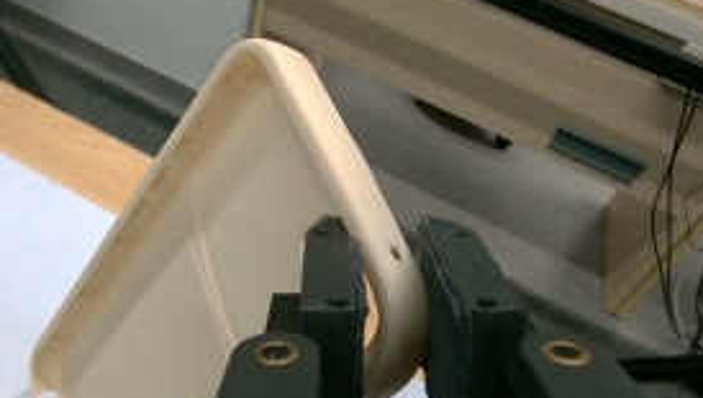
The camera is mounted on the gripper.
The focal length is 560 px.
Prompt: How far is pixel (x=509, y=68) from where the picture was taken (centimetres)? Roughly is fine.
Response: 129 cm

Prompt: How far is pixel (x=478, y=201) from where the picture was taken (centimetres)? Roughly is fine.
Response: 175 cm

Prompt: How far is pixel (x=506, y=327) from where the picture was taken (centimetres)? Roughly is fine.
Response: 8 cm

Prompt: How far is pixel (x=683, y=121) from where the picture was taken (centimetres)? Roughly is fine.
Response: 120 cm

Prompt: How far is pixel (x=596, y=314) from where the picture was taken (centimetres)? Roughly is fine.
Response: 149 cm

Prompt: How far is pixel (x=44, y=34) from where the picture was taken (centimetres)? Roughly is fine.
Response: 174 cm

